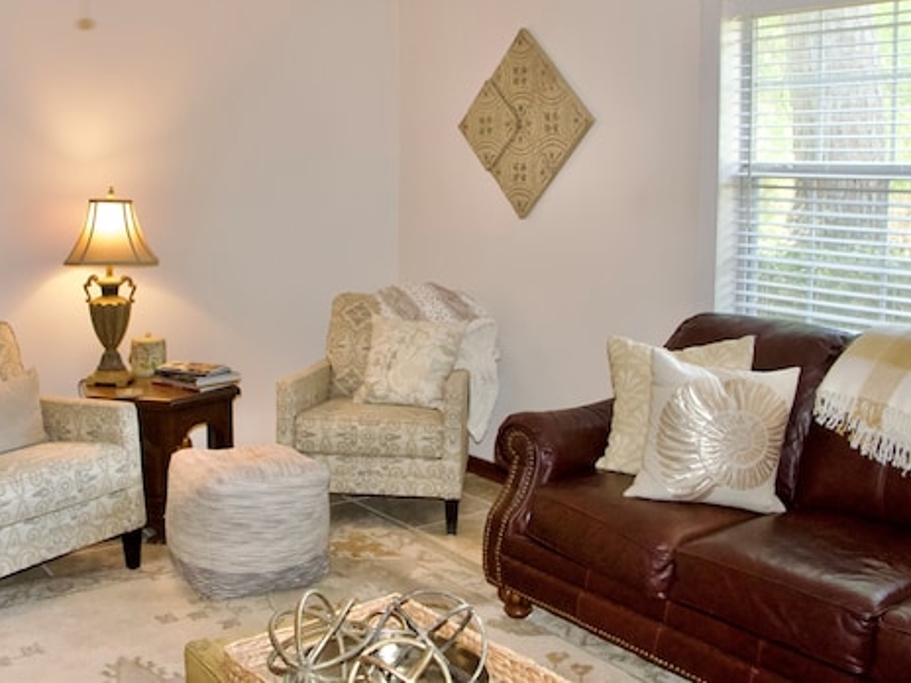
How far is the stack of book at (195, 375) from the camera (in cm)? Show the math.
Opposite edges: (152, 373), (240, 380)
Actual span ≈ 35.6 cm
Apparent span = √((240 − 152)² + (380 − 373)²) = 88 px
Focal length ≈ 1090 px
Depth = focal length × actual span / apparent span = 1090 × 35.6 / 88 = 441.0 cm
